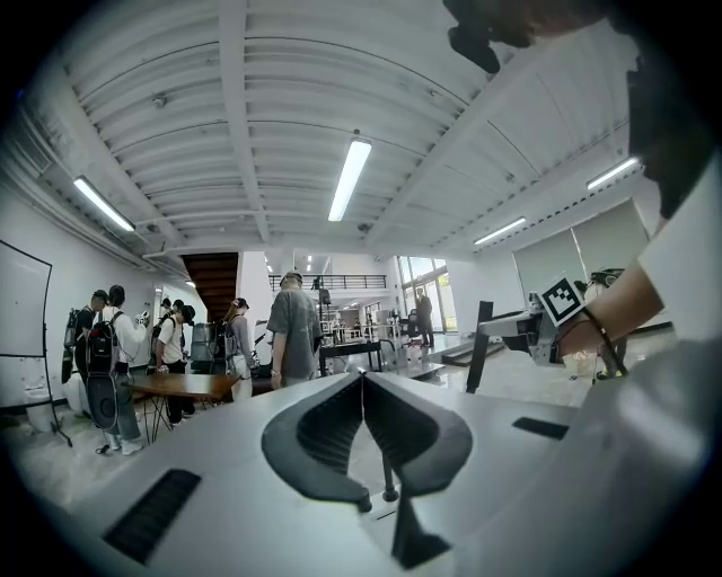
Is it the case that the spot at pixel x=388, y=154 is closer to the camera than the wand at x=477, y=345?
no
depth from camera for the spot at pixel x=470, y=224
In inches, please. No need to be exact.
~115 inches
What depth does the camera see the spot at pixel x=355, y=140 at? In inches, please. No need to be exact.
~43 inches
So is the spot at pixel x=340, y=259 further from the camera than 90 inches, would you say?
yes
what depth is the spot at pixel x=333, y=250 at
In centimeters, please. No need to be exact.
~321 centimeters
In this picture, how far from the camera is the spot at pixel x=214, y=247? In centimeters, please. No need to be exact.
~246 centimeters
